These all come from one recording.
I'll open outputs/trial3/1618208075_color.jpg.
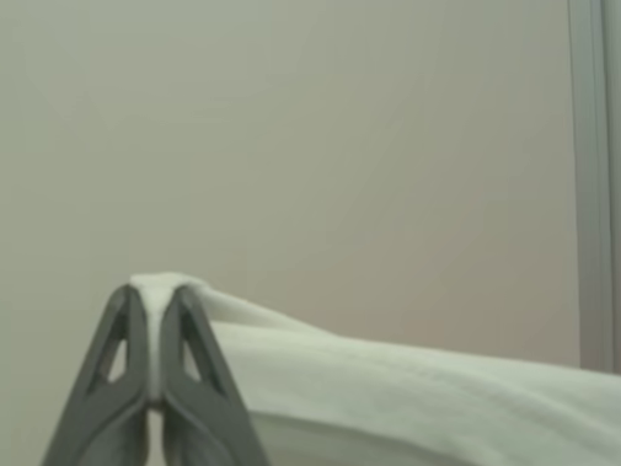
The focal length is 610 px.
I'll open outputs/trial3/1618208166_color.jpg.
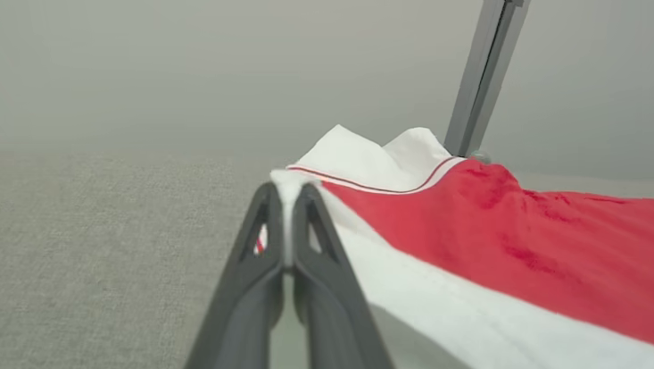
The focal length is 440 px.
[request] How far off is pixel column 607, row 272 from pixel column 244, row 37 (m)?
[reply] about 0.517 m
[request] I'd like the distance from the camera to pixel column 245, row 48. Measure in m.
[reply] about 0.625 m
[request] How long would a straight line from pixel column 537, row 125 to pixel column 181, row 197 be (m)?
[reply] about 0.613 m
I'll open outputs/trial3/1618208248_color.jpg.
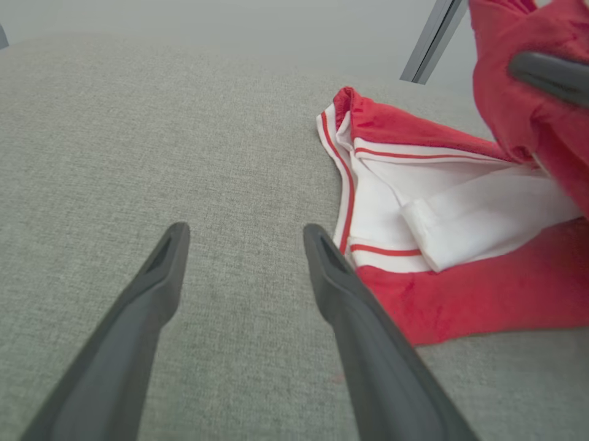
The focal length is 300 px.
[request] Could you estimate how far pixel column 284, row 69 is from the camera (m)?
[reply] about 0.350 m
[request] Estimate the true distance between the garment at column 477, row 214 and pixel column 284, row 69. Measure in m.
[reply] about 0.269 m
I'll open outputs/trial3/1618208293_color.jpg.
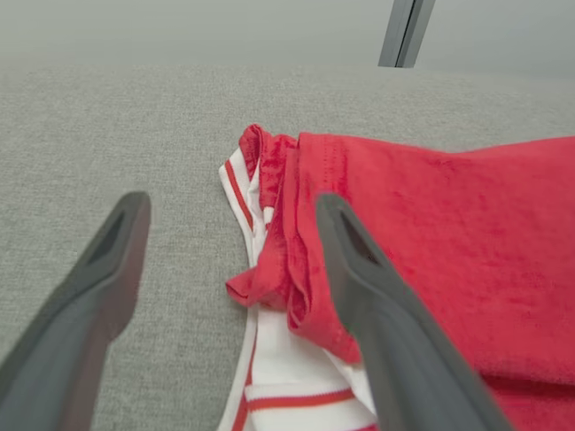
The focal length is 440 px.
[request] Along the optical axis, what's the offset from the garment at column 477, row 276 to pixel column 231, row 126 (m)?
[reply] about 0.127 m
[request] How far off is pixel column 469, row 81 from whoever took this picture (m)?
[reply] about 0.384 m
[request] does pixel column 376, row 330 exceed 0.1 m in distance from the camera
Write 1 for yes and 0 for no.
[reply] 0
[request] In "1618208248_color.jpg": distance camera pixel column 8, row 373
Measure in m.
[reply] about 0.103 m
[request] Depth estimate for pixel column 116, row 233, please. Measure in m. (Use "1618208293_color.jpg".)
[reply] about 0.086 m
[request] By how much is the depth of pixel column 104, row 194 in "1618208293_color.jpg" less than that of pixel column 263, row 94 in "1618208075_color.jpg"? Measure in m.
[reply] 0.270 m
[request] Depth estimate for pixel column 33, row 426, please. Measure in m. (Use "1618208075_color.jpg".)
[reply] about 0.451 m
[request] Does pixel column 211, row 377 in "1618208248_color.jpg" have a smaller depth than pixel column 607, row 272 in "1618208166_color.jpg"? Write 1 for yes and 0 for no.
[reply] 1
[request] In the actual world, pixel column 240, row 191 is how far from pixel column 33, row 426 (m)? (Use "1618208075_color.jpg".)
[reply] about 0.256 m
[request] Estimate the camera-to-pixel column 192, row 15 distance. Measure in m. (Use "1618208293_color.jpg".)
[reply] about 0.647 m
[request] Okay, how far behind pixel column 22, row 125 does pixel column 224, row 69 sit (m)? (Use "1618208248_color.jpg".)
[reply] about 0.126 m
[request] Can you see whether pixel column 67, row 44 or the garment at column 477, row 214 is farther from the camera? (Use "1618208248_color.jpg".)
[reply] pixel column 67, row 44
